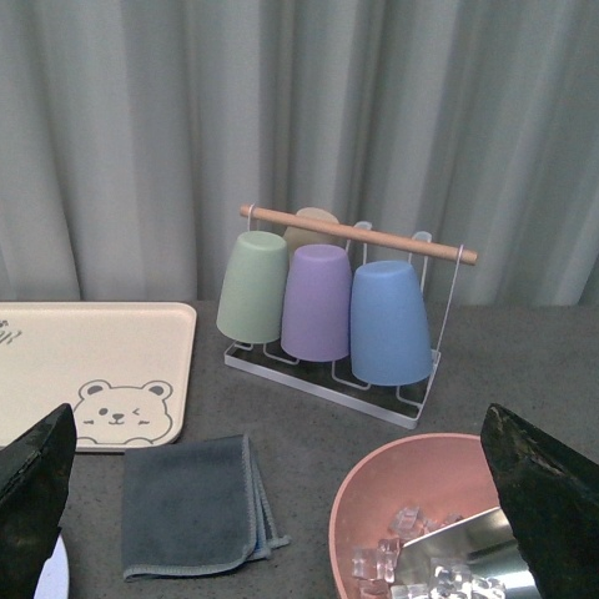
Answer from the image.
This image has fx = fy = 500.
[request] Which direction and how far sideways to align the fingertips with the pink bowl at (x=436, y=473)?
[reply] Right 6.0 inches.
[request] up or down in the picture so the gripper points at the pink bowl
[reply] Down.
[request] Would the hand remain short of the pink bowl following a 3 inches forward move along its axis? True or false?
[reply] True.
